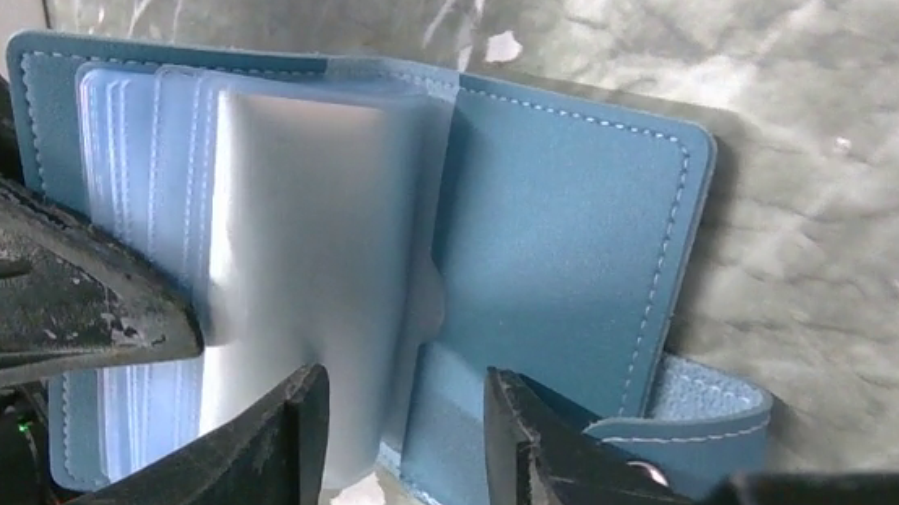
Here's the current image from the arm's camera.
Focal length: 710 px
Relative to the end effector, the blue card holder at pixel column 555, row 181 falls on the right.
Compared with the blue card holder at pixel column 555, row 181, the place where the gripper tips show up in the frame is lower.
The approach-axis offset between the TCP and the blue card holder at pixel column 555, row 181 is 0.02m.
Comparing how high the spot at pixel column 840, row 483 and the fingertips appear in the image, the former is lower.
